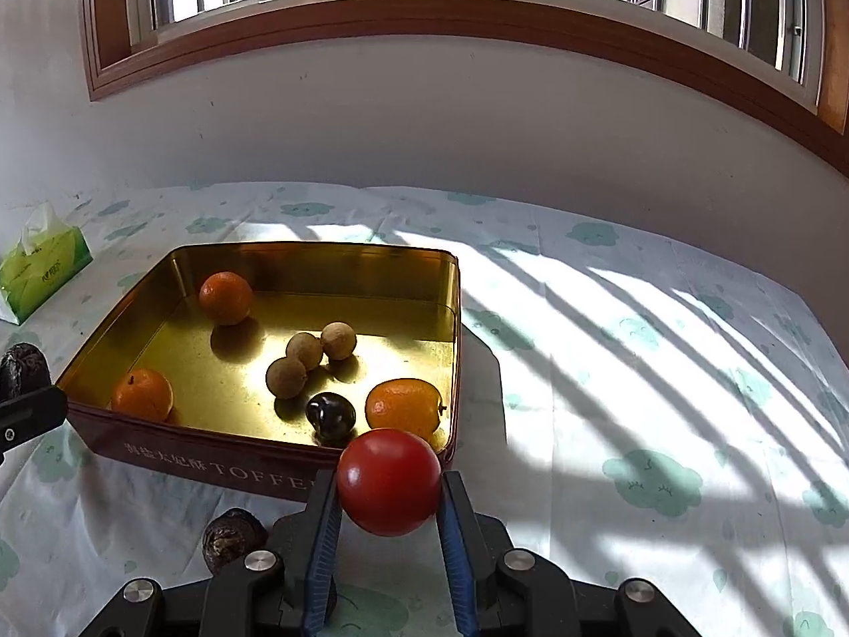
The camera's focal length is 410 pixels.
(1) If the gripper were lined up over the dark wrinkled fruit at (232, 534) but meant to reach the red tomato at (388, 471), which way should it shift in the image, right or left?
Solution: right
(2) With x increasing rightward in the image, would sorting the list [the red tomato at (388, 471), the dark wrinkled fruit at (232, 534)] by ascending x leave it unchanged?
Solution: no
(3) To push the cloth at (661, 417) aside, should the gripper travel along the right or left part of the frame?
Solution: right
(4) Suppose a depth sensor read the red tomato at (388, 471) as exactly as far away as the dark wrinkled fruit at (232, 534), and the reading for the dark wrinkled fruit at (232, 534) was accurate. Was the reading for the red tomato at (388, 471) too low or too high?
Solution: too high
